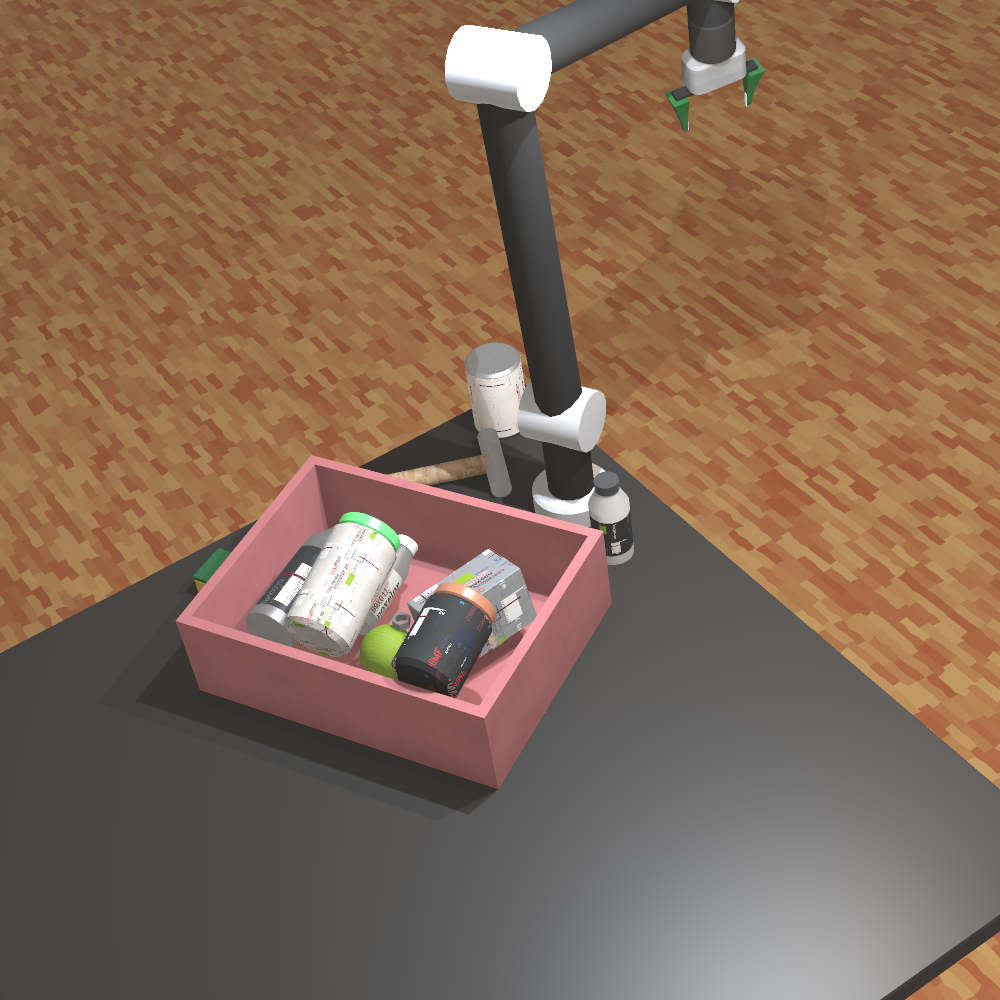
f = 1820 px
The nut near (x=399, y=618) appears at a camera distance of two hundred eleven centimetres.
From the spot at pixel (x=836, y=593) to the jar near (x=445, y=640) it is one hundred forty-five centimetres.
In this image, the depth of the bottle near (x=612, y=517) is roughly two hundred seventeen centimetres.
Of the jar near (x=445, y=640) and the can near (x=495, y=387), nearest the camera position is the jar.
When the spot at pixel (x=836, y=593) and the spot at pixel (x=573, y=616) are compared by distance to the camera, the closer is the spot at pixel (x=573, y=616).
